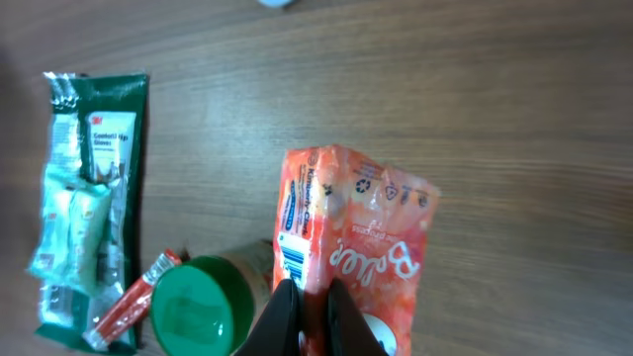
In camera coordinates, the spot at pixel (66, 291) has a depth of 35.2 centimeters.
The distance between the lens and the spot at pixel (380, 173) is 10.0 centimeters.
Measured from the camera, the spot at pixel (135, 138) is 31.5 centimeters away.
The range from the camera to the spot at pixel (86, 196) is 30.5 centimeters.
The estimated depth of the spot at pixel (568, 337) from the camera is 19.1 centimeters.
From the viewpoint of this photo, the spot at pixel (551, 337) is 19.5 centimeters away.
